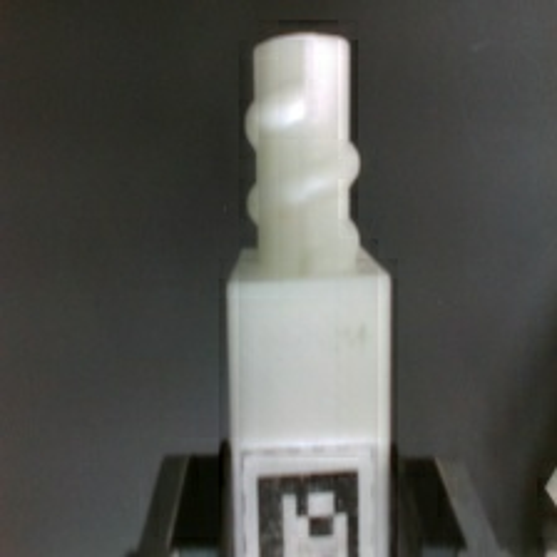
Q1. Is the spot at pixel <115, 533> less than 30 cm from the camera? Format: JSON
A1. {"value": true}

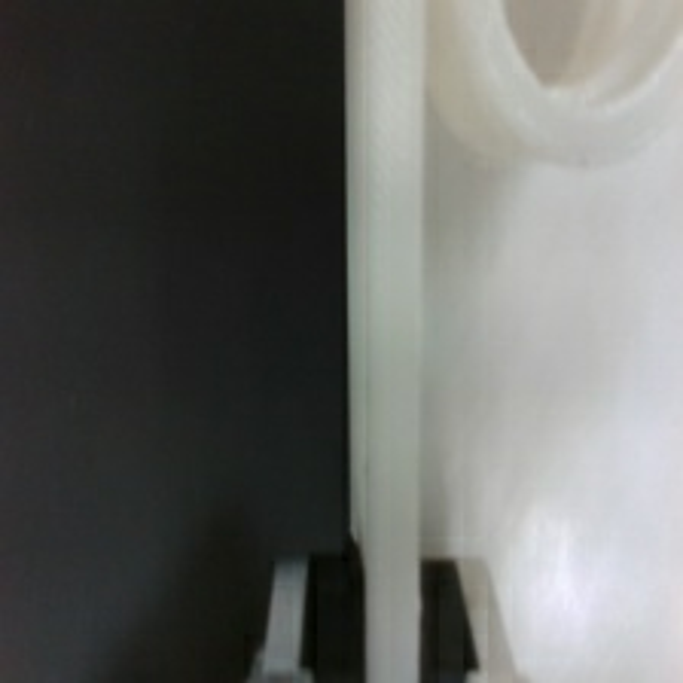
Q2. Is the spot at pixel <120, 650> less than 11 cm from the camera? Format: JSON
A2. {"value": false}

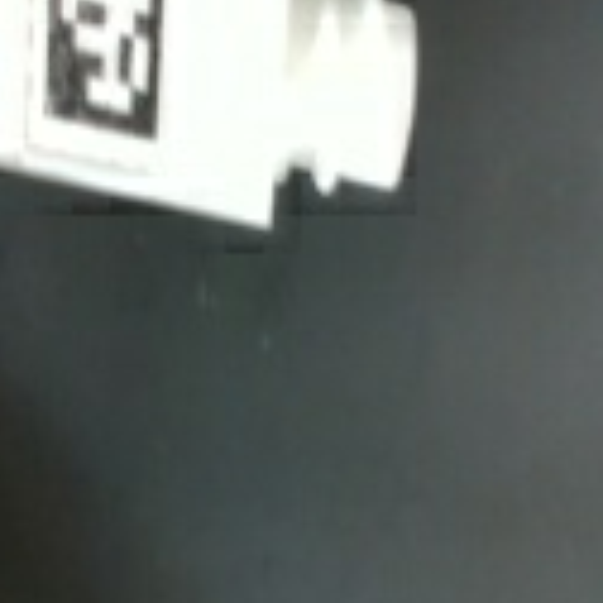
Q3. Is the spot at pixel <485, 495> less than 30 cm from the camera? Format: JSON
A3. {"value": true}

